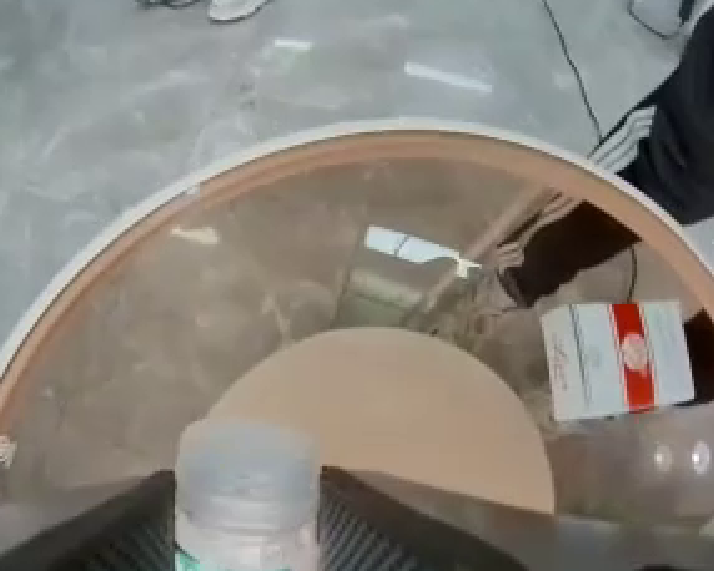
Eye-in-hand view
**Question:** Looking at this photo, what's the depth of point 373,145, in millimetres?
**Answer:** Point 373,145 sits about 258 mm away.

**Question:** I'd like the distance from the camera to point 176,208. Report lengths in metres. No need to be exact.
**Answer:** I'd say 0.21 m.

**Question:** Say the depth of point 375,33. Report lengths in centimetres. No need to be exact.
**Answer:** Somewhere near 94 cm.

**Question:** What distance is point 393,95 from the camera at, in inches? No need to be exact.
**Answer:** Its depth is about 34 in.

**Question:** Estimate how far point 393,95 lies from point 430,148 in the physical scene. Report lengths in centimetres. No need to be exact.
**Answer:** That's roughly 70 cm.

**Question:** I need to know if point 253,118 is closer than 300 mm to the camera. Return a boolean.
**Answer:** False

